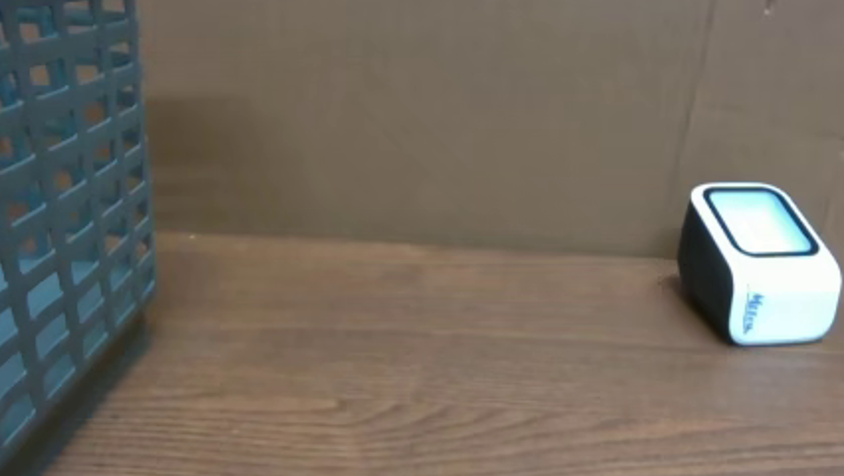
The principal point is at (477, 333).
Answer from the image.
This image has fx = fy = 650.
> camera frame is x right, y up, z forward. where is the white barcode scanner, in centimetres?
[20.7, 3.9, 46.4]
